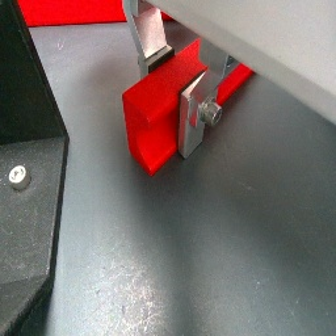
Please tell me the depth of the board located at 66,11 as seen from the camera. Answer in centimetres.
Estimated at 21.6 cm.
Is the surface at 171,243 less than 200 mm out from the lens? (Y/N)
Y
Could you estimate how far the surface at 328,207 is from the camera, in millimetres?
Roughly 125 mm from the viewpoint.
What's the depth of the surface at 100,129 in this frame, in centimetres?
15.3 cm or so.
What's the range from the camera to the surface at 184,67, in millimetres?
Around 137 mm.
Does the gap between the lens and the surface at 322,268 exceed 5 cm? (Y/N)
Y
